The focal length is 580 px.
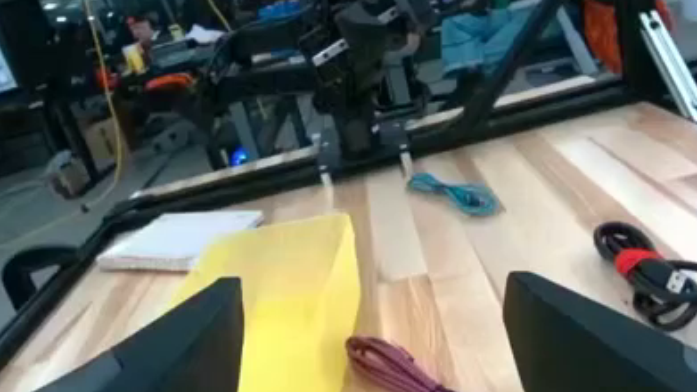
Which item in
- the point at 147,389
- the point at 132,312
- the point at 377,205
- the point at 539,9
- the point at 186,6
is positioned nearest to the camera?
the point at 147,389

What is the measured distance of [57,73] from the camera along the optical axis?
4.336 metres

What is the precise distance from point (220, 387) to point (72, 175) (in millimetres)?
5016

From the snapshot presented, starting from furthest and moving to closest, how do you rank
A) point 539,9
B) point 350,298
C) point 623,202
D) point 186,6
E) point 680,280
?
point 186,6, point 539,9, point 623,202, point 350,298, point 680,280

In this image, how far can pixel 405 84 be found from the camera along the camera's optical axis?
0.808 meters

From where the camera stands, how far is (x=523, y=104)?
805 millimetres

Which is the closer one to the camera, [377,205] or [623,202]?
[623,202]

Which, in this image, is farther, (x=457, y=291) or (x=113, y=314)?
(x=113, y=314)

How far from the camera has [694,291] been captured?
0.350 metres

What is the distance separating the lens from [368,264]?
1.758 ft

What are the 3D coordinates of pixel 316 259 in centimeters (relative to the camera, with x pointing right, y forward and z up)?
(-2.9, 49.9, -5.5)

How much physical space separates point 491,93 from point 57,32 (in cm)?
442.5

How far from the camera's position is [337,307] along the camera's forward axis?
39.5 centimetres

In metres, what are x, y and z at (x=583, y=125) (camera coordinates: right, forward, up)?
(0.287, 0.722, 0.086)

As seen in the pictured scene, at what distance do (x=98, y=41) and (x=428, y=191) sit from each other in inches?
164.69

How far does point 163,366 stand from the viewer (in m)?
0.068

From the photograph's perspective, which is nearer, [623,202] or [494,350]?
[494,350]

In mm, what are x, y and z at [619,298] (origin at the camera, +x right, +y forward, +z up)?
(185, 404, -71)

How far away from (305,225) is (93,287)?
1.014 ft

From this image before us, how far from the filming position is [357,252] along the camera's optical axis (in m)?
0.564

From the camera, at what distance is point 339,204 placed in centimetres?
68.9

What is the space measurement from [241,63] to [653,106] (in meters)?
0.539

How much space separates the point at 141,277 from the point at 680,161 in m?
0.570
